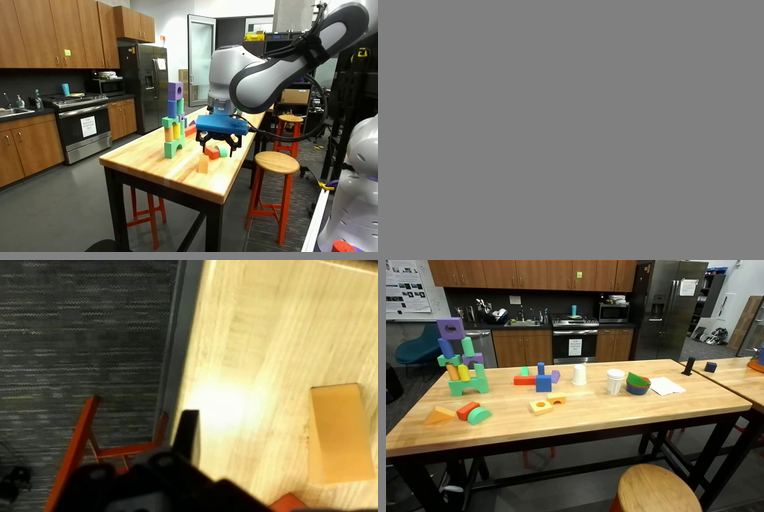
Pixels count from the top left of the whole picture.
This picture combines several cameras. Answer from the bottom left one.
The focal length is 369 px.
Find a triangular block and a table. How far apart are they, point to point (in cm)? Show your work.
Triangular block: pixel (342, 432), depth ~ 27.8 cm
Table: pixel (295, 326), depth ~ 26.4 cm
Offset in the image plane ~ 8.7 cm
Depth offset = 27.8 - 26.4 = 1.4 cm
Total distance = sqrt(offset in the image plane**2 + depth offset**2) = sqrt(8.7**2 + 1.4**2) = 8.8 cm
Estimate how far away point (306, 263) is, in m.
0.243
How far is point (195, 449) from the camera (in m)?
0.133
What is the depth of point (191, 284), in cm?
122.7
